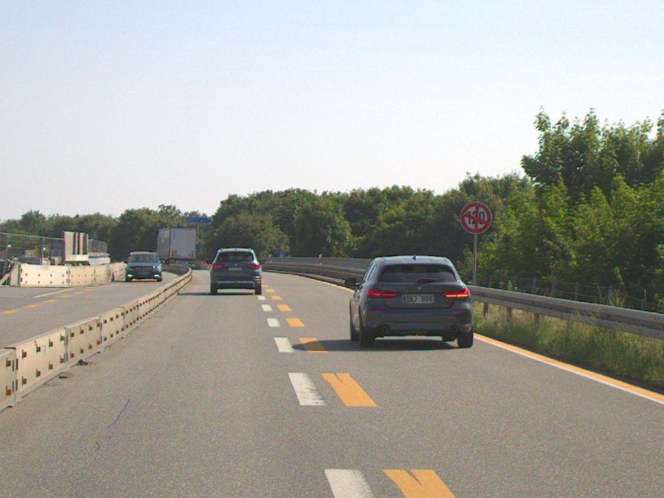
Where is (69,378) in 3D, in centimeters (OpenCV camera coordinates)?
(-295, 143, 2460)

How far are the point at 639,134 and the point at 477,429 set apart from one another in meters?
51.6

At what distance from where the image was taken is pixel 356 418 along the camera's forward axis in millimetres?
19703

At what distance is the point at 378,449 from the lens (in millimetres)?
16905

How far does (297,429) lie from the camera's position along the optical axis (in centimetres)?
1843

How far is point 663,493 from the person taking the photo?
14.0 m

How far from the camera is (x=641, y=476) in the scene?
15036 mm

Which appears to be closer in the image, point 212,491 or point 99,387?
point 212,491

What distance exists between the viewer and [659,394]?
77.1 feet

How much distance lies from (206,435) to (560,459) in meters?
3.07

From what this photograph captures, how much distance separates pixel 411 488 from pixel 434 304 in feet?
63.0

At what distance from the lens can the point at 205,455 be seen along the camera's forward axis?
53.2ft

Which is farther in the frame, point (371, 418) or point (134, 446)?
point (371, 418)

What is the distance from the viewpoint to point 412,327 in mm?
33298

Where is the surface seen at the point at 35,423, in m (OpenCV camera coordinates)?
(-2.54, 1.48, 18.81)

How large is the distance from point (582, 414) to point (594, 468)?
496 cm

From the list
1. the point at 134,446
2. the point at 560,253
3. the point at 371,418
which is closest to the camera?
the point at 134,446

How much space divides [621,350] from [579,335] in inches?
139

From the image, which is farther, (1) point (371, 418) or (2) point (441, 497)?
(1) point (371, 418)

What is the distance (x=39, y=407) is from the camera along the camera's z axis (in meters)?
20.5

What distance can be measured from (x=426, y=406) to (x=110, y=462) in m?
6.25

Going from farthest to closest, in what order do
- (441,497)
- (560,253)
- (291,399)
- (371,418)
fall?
(560,253) → (291,399) → (371,418) → (441,497)

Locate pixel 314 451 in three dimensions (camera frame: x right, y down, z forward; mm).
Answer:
(-131, 1512, 16503)
